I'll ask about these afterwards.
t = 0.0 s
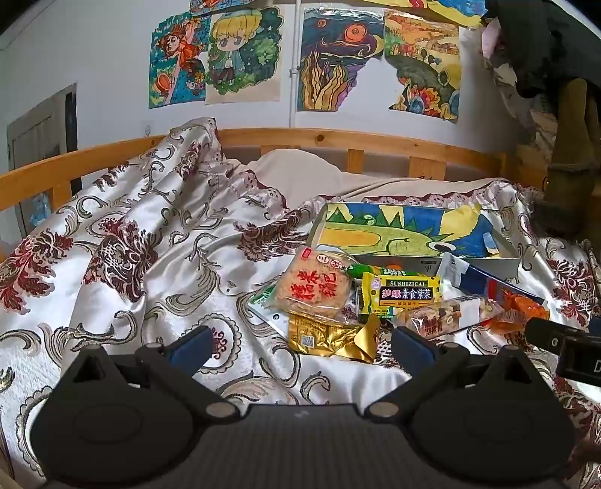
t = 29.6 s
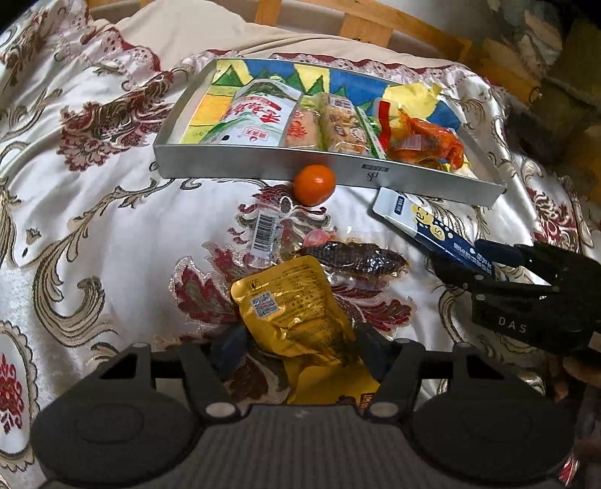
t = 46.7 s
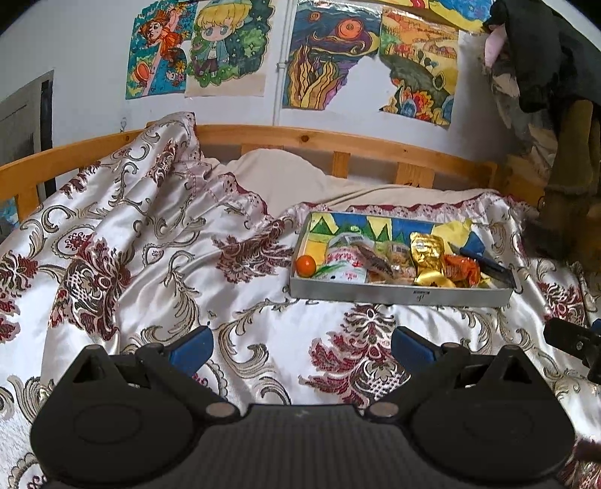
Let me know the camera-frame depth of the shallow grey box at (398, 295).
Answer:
Approx. 14.3 inches.
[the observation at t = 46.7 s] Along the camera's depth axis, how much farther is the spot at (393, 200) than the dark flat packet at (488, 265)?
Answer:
Approx. 11.3 inches.
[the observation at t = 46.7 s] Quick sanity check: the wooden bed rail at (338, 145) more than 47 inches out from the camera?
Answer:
No.
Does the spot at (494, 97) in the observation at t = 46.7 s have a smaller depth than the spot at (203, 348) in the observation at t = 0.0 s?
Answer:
No.
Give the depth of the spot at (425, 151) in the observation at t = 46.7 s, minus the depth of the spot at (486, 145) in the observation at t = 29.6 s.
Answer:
14.4 inches.
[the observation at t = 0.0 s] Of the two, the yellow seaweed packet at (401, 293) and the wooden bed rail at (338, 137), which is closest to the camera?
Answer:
The yellow seaweed packet.
